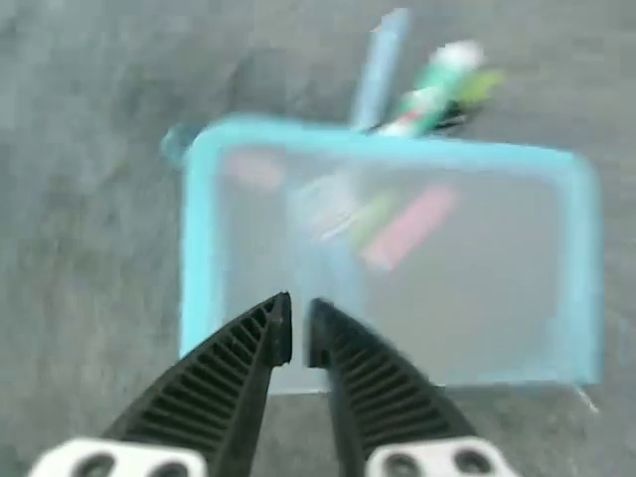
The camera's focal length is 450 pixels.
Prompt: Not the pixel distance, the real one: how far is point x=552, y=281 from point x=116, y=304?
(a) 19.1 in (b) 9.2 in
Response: b

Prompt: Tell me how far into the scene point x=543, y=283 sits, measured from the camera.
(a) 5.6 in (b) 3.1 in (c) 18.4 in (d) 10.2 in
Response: d

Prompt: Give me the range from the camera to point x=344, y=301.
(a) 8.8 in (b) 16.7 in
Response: a

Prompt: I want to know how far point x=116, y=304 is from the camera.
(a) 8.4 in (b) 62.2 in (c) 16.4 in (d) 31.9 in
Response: a

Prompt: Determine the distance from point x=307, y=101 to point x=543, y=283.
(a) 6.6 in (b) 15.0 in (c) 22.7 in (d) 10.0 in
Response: a

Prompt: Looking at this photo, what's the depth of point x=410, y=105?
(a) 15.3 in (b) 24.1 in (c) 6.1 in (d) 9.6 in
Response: d

